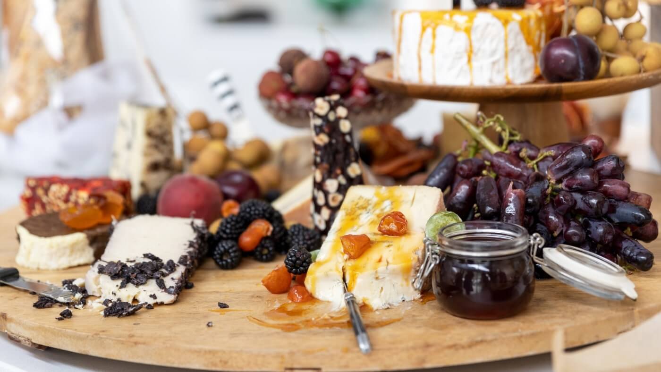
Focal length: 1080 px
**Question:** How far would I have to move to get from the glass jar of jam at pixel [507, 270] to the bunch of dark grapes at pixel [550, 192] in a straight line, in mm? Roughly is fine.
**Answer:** About 113 millimetres.

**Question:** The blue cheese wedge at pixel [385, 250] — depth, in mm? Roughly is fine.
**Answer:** About 796 millimetres.

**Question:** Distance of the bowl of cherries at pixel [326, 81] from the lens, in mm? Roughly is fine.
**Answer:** About 1092 millimetres.

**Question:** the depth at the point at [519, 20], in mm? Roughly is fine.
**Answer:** About 919 millimetres.

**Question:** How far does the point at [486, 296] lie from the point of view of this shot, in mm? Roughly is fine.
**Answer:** About 733 millimetres.

